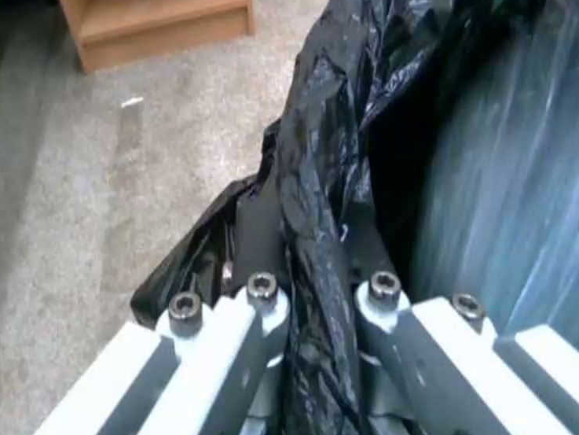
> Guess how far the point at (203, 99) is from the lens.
It's 76.6 centimetres away.
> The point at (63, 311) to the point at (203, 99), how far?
They're about 39.9 centimetres apart.
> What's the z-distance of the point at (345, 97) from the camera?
Somewhere near 11.3 centimetres.
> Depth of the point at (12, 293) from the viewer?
I'd say 53.9 centimetres.
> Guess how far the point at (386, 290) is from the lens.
Close to 9.1 centimetres.
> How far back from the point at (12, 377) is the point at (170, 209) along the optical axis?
That's about 14.1 centimetres.
